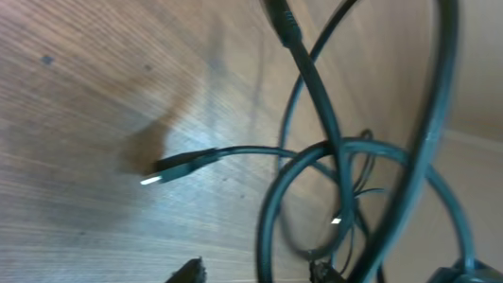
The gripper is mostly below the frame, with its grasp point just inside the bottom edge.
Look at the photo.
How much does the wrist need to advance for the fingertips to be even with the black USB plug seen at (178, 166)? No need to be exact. It's 5 inches.
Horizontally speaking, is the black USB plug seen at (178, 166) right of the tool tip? No
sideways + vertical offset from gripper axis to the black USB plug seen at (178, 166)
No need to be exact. Move the gripper 2 inches to the left and 1 inch down.
